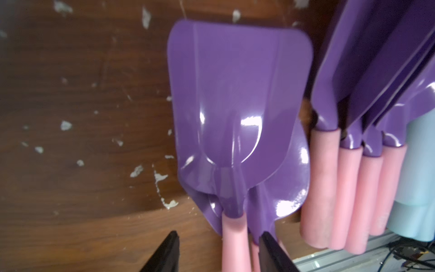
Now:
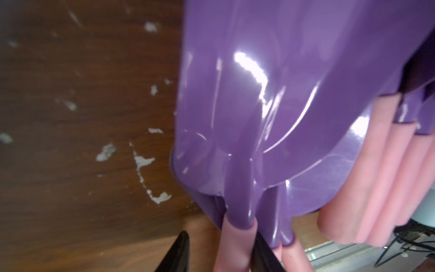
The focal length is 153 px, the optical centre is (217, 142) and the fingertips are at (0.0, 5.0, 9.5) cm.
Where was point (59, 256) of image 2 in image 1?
[94, 248]
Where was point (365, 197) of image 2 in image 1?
[329, 206]
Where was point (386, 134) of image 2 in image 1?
[336, 157]
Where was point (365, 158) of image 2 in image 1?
[322, 175]
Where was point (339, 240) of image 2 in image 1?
[316, 244]
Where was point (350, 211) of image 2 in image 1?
[320, 218]
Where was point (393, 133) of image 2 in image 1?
[346, 157]
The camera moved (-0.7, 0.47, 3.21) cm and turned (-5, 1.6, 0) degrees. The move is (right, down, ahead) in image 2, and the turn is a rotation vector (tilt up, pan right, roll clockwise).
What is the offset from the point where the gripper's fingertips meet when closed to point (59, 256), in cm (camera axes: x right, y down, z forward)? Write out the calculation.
Same point in image 1: (94, 248)
Lens distortion: small
Without the rotation = (94, 248) rotated by (5, -1.6, 0) degrees = (94, 231)
Shift in x = 94 − 59 = 35 px
Pixels from centre = 94 − 217 = -123 px
Depth = (focal length × move right − pixels from centre × move ahead) / shift = (153 × (-0.7) − (-123) × 3.21) / 35 = (-107.1 − (-394.83)) / 35 = 287.73 / 35 = 8.2 cm
Right of the camera ≈ -8.6 cm
Down from the camera ≈ 5.8 cm
Offset = (right, down, depth) − fingertips = (-8.6, 5.8, 8.2) − (0.0, 5.0, 9.5) = (-8.6, 0.8, -1.3) cm
Would the fingertips close on that exact spot? no
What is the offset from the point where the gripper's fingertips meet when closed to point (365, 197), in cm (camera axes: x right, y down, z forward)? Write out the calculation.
Same point in image 1: (329, 206)
Lens distortion: small
Without the rotation = (329, 206) rotated by (5, -1.6, 0) degrees = (319, 190)
Shift in x = 319 − 365 = -46 px
Pixels from centre = 319 − 217 = 102 px
Depth = (focal length × move right − pixels from centre × move ahead) / shift = (153 × (-0.7) − 102 × 3.21) / (-46) = (-107.1 − 327.42) / (-46) = -434.52 / (-46) = 9.4 cm
Right of the camera ≈ 9.2 cm
Down from the camera ≈ 3.2 cm
Offset = (right, down, depth) − fingertips = (9.2, 3.2, 9.4) − (0.0, 5.0, 9.5) = (9.2, -1.8, -0.1) cm
Would the fingertips close on that exact spot? no
